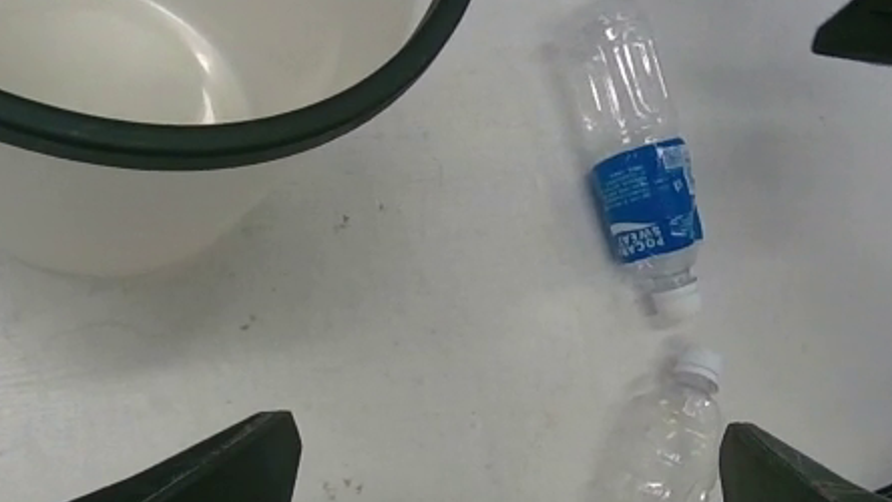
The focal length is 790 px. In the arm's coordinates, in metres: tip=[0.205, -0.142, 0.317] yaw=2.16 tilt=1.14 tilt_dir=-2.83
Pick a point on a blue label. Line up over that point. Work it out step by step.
Blue label: pixel (645, 183)
Where the gripper would land: (224, 464)
Gap right in the picture ≈ 0.228 m
Gap up in the picture ≈ 0.181 m
Picture right, in the arm's axes = (cos(yaw), sin(yaw)) = (cos(2.16), sin(2.16)) = (-0.556, 0.831)
Picture up, in the arm's axes = (-sin(yaw), cos(yaw)) = (-0.831, -0.556)
Move = gap right * picture right + gap up * picture up = 0.228 * (-0.556, 0.831) + 0.181 * (-0.831, -0.556) = (-0.277, 0.089) m
Target = tip + move = (0.205, -0.142) + (-0.277, 0.089) = (-0.072, -0.053) m
Distance to move = sqrt((-0.277)^2 + 0.089^2) = 0.291 m
Lined up to begin with (within 0.02 m)? 0.291 >= 0.02, so no
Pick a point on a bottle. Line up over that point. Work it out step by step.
Bottle: pixel (659, 474)
Where the gripper would land: (224, 464)
Gap right in the picture ≈ 0.275 m
Gap up in the picture ≈ 0.001 m
Picture right, in the arm's axes = (cos(yaw), sin(yaw)) = (cos(2.16), sin(2.16)) = (-0.556, 0.831)
Picture up, in the arm's axes = (-sin(yaw), cos(yaw)) = (-0.831, -0.556)
Move = gap right * picture right + gap up * picture up = 0.275 * (-0.556, 0.831) + 0.001 * (-0.831, -0.556) = (-0.154, 0.228) m
Target = tip + move = (0.205, -0.142) + (-0.154, 0.228) = (0.051, 0.086) m
Distance to move = sqrt((-0.154)^2 + 0.228^2) = 0.275 m
Lined up to begin with (within 0.02 m)? 0.275 >= 0.02, so no
